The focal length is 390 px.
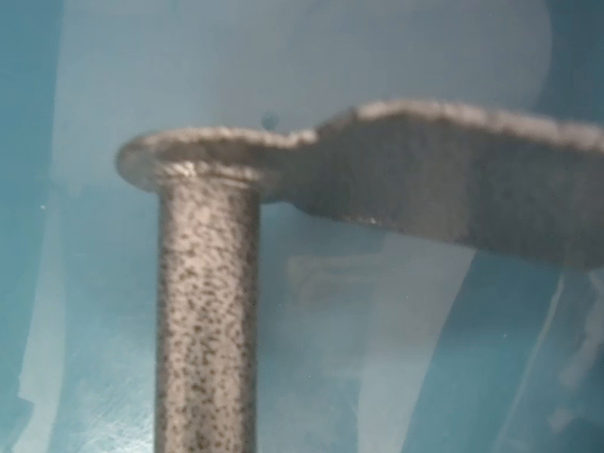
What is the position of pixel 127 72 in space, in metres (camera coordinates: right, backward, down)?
(-0.053, -0.118, -0.043)

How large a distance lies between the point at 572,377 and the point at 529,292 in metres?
0.028

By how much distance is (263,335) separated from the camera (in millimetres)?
125

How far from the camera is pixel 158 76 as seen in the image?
0.392 ft

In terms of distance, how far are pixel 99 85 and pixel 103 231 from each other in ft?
0.136

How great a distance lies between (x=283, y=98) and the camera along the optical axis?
0.123 meters

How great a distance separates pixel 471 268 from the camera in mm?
130

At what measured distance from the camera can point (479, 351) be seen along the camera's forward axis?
133 millimetres

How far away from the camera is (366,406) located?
12.9 cm

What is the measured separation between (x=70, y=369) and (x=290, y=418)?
78 millimetres

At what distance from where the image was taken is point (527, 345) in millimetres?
133

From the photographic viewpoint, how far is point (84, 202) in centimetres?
11.8

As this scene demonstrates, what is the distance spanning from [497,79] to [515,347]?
0.244 feet

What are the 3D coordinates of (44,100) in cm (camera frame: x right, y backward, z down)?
(-8.0, -11.6, -3.6)

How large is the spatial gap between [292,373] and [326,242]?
4.2 cm

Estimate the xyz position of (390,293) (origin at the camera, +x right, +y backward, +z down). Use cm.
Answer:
(2.7, -12.8, 2.0)

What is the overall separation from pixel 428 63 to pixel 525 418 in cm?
10.8

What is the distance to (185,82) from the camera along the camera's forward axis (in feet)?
0.395
